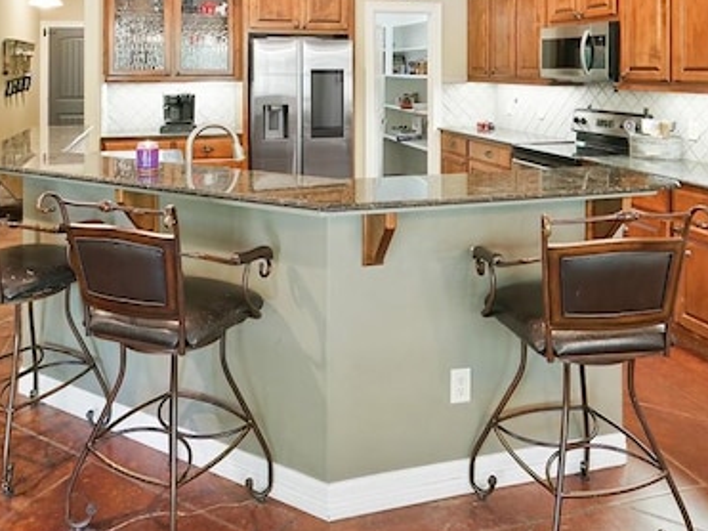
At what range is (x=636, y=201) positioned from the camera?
418 centimetres

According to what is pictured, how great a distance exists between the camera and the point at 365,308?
2.49m

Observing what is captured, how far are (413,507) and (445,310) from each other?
63 cm

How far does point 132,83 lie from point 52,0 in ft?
3.47

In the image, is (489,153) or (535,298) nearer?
(535,298)

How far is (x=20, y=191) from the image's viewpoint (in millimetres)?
3619

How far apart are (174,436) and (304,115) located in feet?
14.8

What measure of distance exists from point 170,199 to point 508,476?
1469 millimetres

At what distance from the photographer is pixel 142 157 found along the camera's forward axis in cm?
287

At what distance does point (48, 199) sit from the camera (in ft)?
8.02

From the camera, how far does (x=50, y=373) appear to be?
11.2ft

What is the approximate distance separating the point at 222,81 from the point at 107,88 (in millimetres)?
949

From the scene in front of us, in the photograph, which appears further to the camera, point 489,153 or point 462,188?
point 489,153

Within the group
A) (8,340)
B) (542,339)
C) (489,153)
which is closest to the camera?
(542,339)

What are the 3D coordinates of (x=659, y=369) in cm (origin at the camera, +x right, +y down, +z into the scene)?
(144, 49, 390)

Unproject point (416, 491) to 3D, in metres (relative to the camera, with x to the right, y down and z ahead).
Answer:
(0.20, 0.72, 2.62)

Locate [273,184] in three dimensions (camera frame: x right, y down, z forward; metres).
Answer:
(-0.26, -0.26, 2.54)

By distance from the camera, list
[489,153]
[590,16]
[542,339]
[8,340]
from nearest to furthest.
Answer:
[542,339]
[8,340]
[590,16]
[489,153]

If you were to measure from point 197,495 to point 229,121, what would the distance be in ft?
15.8

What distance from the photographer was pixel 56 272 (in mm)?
2828

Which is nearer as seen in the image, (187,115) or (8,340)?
(8,340)

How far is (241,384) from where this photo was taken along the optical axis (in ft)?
8.85

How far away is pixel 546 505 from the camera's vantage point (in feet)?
8.65
